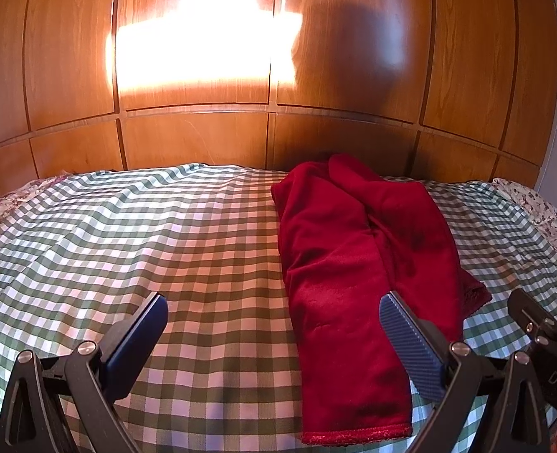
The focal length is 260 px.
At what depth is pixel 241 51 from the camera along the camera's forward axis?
0.477 metres

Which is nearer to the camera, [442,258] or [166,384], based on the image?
[166,384]

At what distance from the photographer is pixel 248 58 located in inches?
19.23

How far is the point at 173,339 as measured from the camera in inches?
8.25

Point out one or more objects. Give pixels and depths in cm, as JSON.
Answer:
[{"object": "dark red fleece garment", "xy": [360, 270], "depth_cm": 22.6}]

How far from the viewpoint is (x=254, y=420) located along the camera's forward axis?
15.6cm

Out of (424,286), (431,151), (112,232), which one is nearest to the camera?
(424,286)

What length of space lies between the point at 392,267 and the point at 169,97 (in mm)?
592

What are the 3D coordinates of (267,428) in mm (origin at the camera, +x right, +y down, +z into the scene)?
(-7, 153, 151)

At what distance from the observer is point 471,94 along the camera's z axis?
507mm

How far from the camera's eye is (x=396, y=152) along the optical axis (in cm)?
62.1

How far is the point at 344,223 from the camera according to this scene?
290 mm

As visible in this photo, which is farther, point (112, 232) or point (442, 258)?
point (112, 232)

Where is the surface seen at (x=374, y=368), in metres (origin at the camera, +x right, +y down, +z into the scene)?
(0.067, 0.098, 0.149)

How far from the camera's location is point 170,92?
1.696 ft

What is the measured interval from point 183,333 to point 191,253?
0.409 ft

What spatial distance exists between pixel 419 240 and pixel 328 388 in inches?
6.51

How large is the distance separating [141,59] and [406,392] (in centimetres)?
74.0
